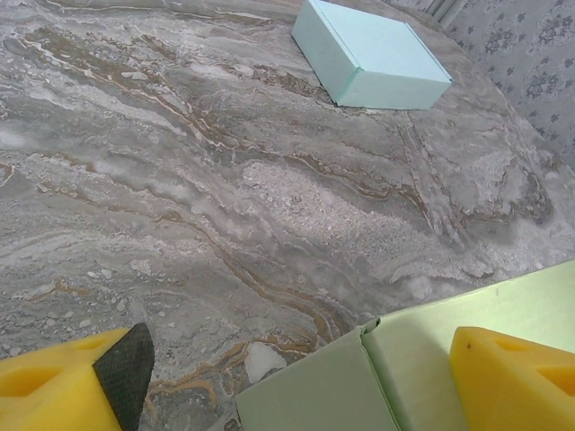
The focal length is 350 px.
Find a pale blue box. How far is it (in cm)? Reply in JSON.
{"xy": [370, 60], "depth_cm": 32.2}
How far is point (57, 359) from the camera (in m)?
0.072
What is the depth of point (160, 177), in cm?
20.6
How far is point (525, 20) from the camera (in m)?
0.600
